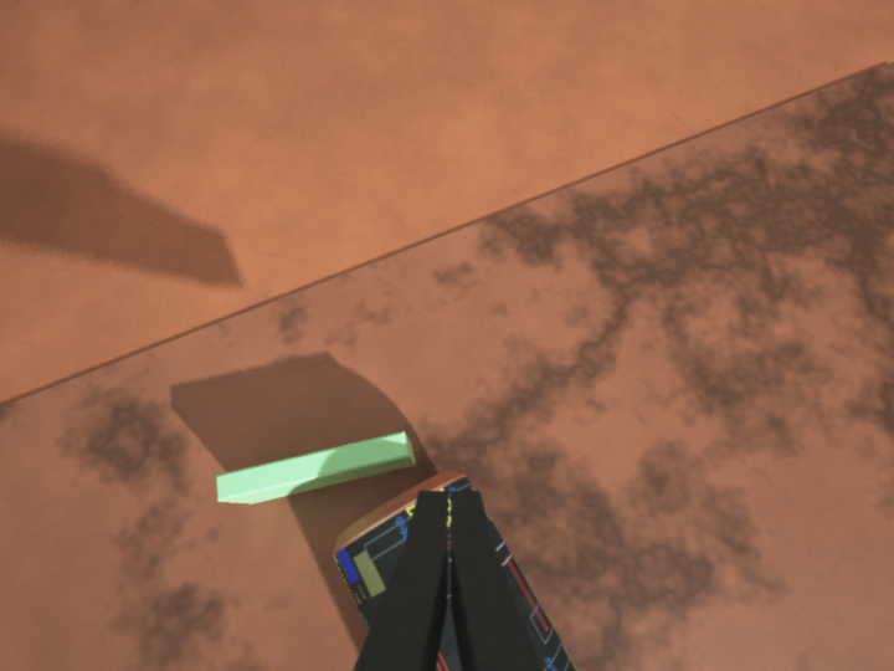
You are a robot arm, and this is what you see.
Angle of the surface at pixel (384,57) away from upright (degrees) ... 90
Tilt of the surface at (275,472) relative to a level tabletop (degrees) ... 0
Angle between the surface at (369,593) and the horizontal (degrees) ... 43
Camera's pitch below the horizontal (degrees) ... 71
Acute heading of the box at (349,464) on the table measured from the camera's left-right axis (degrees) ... 13
